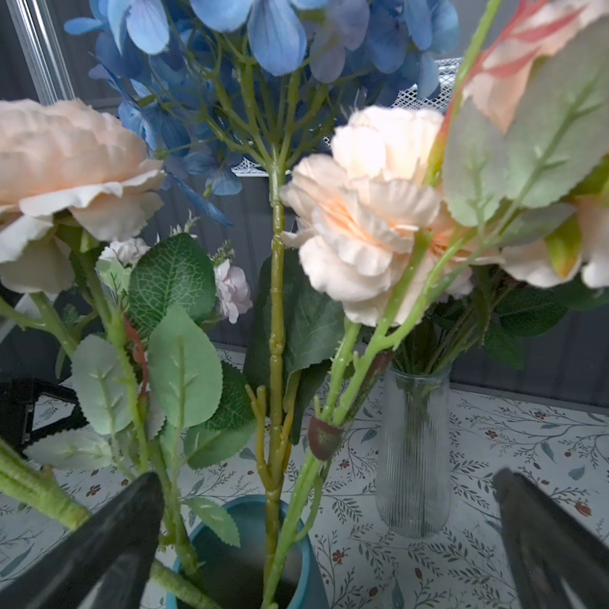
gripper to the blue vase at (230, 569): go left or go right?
Left.
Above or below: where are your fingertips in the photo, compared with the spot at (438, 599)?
Above.
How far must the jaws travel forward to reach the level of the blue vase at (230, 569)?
47 mm.
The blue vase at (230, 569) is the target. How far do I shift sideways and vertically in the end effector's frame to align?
Left by 61 mm; down by 129 mm.
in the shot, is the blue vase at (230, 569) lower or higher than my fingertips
Lower.
